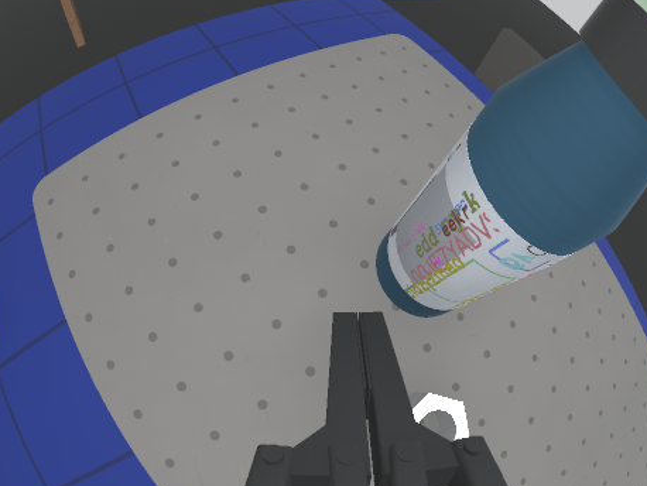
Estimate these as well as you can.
> Looking at this photo, what's the depth of the surface at column 545, row 276?
14.6 cm.
> Looking at this photo, what's the depth of the surface at column 19, row 71?
110.8 cm.
> Looking at this photo, what's the depth of the bottle seen at column 548, row 163?
4.8 cm.
> Looking at this photo, what's the depth of the surface at column 400, row 150?
15.9 cm.
> Looking at this photo, what's the depth of the surface at column 359, row 184?
14.7 cm.
> Looking at this photo, what's the depth of the surface at column 506, row 300?
13.6 cm.
> Estimate the distance between the camera and the surface at column 319, row 164.
14.7 cm.
> Is the surface at column 190, row 143 at less than 30 cm from the camera? (yes/no)
Yes.
